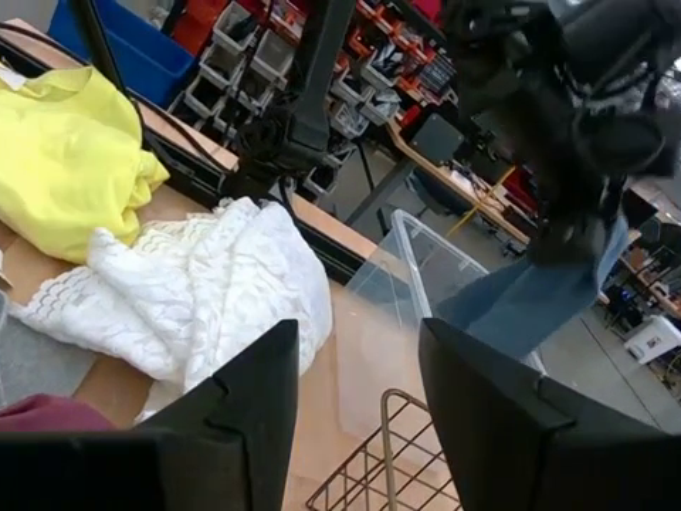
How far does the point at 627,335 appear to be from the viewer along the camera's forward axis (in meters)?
4.970

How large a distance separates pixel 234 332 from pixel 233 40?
76.57 inches

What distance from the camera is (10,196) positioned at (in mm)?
335

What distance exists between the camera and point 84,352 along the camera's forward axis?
0.321 m

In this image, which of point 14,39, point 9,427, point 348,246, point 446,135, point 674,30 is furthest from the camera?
point 446,135

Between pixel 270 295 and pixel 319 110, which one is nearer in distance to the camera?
pixel 270 295

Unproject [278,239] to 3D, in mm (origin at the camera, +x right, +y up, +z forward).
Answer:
(-63, 16, 457)

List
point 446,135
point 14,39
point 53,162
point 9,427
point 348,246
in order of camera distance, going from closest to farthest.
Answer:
point 9,427, point 53,162, point 14,39, point 348,246, point 446,135

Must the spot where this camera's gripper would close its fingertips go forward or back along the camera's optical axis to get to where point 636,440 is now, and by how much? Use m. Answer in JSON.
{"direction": "back", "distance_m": 0.064}

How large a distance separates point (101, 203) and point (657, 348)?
18.748 ft

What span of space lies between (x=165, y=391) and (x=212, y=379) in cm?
29.5

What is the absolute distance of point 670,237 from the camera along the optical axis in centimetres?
478.4

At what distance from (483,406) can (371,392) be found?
46.3cm

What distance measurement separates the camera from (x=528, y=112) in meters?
0.362

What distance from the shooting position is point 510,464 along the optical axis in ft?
0.221

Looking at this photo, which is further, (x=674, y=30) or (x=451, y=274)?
(x=451, y=274)

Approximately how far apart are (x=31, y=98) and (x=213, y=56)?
1761 millimetres

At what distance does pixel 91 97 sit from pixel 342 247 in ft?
1.282

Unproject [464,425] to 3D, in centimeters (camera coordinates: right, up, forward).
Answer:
(2.2, -3.0, 8.2)

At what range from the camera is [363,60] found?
1.999 meters

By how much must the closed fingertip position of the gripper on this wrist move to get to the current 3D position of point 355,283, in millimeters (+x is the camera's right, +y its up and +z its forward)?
(14, -17, 488)

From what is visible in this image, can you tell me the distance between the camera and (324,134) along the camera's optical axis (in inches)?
21.59

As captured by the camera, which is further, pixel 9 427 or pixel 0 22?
pixel 0 22

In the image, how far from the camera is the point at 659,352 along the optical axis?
4820 millimetres

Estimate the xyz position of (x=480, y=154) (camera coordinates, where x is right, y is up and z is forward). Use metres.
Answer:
(0.839, 0.613, 2.805)

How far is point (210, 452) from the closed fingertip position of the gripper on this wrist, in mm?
67

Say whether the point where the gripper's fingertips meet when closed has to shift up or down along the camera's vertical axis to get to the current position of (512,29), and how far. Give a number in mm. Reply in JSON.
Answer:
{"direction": "up", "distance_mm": 190}
